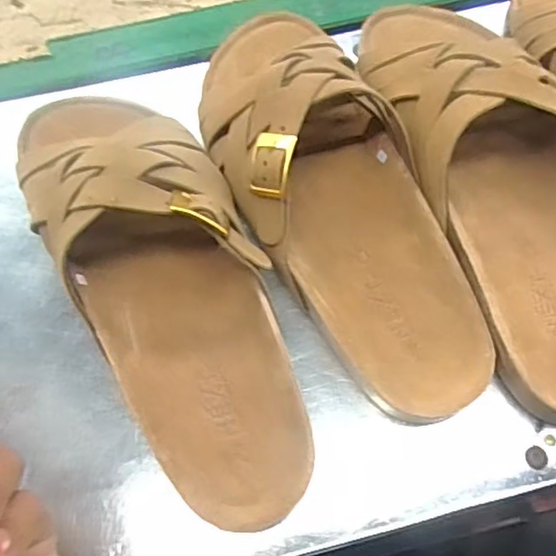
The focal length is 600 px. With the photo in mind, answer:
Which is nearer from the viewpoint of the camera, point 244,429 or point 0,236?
point 244,429

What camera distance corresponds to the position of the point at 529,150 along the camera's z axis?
340mm

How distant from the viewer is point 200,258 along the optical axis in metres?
0.32

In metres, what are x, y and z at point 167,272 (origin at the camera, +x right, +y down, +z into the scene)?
(-0.058, -0.003, 0.314)

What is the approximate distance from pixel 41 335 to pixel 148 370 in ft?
0.24

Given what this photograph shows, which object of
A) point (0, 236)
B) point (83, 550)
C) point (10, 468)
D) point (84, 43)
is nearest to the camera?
point (10, 468)

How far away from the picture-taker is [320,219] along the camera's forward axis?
0.33m

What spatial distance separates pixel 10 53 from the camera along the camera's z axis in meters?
0.40

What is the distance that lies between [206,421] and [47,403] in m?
0.09

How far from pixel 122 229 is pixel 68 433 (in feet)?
0.36

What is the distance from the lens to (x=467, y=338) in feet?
0.96

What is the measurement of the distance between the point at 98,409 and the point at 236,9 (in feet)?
0.94

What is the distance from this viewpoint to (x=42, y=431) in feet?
0.97

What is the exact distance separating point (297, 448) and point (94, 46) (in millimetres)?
303

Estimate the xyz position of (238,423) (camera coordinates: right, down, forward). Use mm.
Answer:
(-19, 70, 285)

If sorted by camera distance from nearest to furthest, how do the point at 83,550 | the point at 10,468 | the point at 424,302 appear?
the point at 10,468 < the point at 83,550 < the point at 424,302

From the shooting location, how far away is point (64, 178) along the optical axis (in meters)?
0.30

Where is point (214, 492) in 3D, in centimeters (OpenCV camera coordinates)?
(-2.8, 9.6, 26.6)

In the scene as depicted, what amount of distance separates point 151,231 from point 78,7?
201mm

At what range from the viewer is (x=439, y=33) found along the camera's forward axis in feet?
1.23

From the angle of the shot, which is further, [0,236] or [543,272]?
[0,236]

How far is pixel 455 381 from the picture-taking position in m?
0.29
